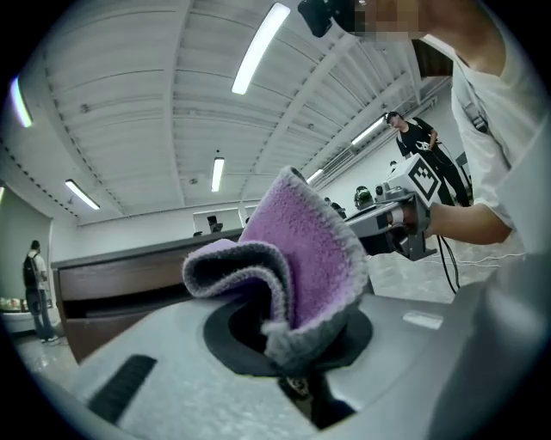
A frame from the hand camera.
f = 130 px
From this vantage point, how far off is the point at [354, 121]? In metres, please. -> 2.57 metres
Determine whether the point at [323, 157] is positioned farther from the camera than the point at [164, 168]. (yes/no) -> yes
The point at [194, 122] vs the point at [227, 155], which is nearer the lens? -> the point at [194, 122]
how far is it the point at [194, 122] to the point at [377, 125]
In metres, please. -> 3.94 metres
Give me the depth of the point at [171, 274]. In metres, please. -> 0.15 metres
